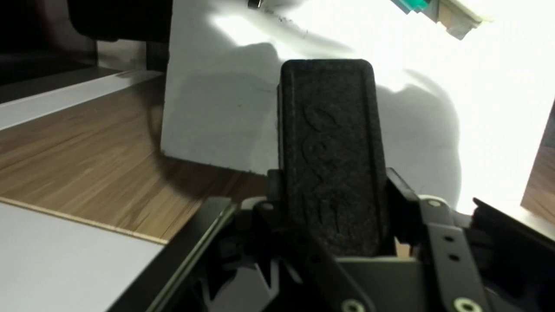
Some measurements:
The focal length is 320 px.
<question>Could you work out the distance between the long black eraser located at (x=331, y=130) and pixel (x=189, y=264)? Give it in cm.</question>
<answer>9.5 cm</answer>
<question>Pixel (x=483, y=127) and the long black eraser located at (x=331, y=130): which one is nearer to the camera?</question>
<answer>the long black eraser located at (x=331, y=130)</answer>
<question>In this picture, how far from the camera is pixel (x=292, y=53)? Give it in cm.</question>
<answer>25.5 cm</answer>
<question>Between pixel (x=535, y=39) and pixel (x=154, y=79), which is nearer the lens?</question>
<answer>pixel (x=535, y=39)</answer>
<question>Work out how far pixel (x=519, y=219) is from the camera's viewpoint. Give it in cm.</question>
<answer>11.2 cm</answer>
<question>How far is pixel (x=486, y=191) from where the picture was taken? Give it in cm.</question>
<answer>24.3 cm</answer>
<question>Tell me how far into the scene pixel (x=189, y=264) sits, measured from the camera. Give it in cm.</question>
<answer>9.1 cm</answer>
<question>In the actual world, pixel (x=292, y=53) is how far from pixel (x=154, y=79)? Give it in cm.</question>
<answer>102.8 cm</answer>
